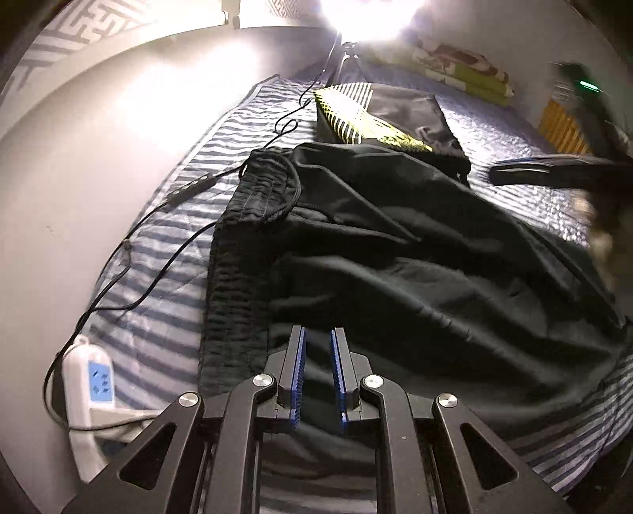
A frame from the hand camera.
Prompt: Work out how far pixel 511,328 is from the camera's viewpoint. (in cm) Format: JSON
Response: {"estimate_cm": 18.9}

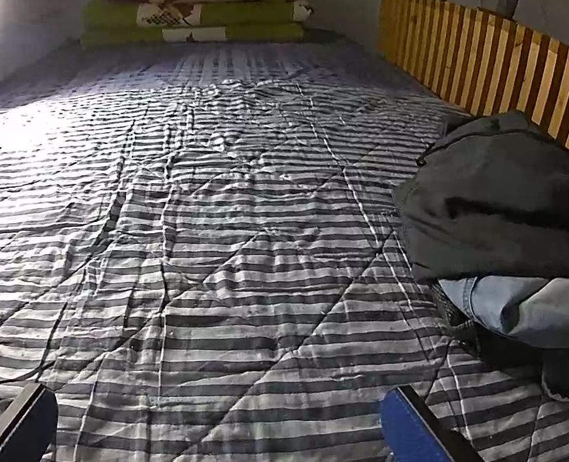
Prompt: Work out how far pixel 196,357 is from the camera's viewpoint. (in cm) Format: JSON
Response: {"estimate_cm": 28.2}

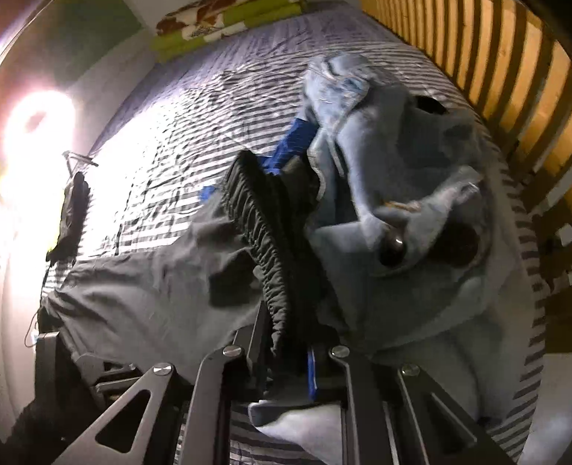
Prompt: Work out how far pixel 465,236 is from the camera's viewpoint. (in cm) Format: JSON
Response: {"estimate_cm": 8.2}

